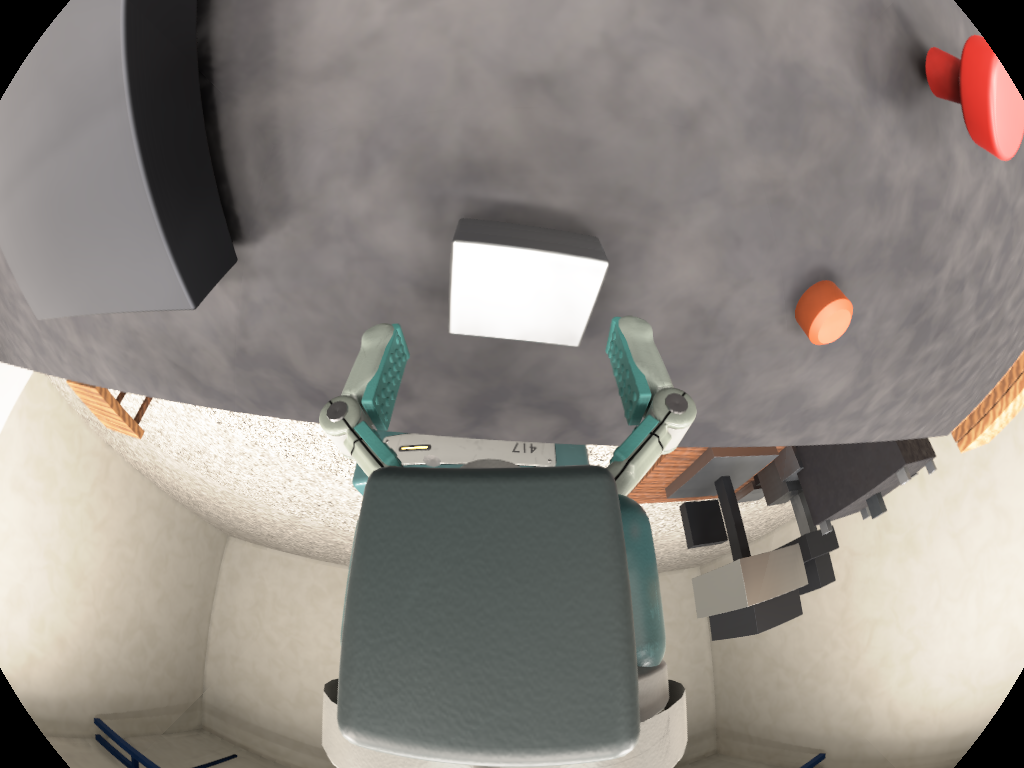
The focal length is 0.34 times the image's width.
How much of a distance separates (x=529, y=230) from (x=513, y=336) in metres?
0.048

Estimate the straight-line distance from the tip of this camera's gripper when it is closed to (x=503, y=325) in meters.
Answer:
0.035

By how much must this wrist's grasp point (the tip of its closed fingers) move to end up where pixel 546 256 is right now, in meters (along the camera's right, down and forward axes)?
(0.015, -0.031, 0.008)

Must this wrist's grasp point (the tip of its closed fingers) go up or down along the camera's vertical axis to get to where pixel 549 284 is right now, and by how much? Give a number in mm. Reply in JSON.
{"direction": "up", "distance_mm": 22}

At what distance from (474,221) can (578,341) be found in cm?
7.1

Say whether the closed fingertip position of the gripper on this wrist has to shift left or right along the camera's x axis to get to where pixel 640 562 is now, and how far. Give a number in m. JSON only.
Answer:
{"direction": "right", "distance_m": 0.023}

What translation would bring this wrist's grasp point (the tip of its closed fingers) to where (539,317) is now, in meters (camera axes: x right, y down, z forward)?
(0.014, -0.011, 0.031)

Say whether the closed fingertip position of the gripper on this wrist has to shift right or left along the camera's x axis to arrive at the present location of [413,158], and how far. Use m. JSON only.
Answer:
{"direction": "left", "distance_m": 0.037}

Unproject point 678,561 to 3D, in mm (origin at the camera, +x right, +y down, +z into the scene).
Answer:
(3045, 3247, 5398)

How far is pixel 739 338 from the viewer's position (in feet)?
0.616

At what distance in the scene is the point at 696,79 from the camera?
85mm

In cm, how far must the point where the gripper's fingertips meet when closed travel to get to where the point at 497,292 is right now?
2.9

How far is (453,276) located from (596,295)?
0.059 meters

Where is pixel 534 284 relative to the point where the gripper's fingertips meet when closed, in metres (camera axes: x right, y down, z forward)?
(0.011, -0.022, 0.018)

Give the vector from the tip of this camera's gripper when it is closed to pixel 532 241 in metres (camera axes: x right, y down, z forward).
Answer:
(0.010, -0.038, 0.010)

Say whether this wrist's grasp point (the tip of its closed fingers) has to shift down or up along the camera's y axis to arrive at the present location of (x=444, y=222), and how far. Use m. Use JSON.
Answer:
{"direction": "up", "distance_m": 0.052}

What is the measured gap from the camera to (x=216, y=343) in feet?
0.610

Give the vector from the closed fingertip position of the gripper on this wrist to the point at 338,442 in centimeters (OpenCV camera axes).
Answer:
(-4.6, 3.4, -3.0)

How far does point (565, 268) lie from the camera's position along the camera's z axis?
0.131 metres

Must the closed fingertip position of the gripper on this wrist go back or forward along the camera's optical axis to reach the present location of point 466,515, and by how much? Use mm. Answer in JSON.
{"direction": "back", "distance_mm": 82}
